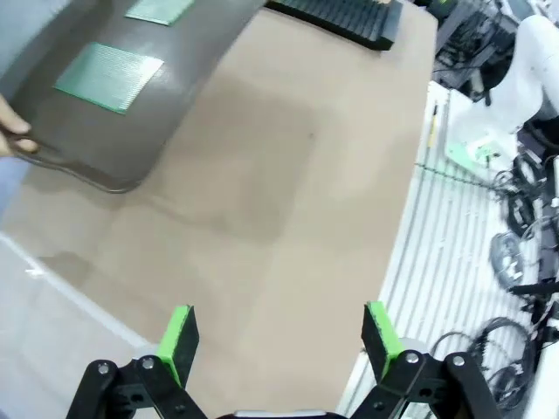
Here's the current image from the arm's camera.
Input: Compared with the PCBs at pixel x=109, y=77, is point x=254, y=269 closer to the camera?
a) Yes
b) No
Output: b) No
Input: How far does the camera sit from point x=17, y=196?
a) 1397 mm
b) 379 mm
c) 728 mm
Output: b) 379 mm
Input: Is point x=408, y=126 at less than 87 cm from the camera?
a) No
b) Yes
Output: b) Yes
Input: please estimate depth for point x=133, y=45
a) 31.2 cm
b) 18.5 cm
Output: a) 31.2 cm
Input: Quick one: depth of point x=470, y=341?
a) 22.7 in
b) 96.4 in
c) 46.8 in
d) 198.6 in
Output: a) 22.7 in
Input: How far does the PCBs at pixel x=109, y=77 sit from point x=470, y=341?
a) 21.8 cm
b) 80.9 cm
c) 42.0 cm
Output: b) 80.9 cm
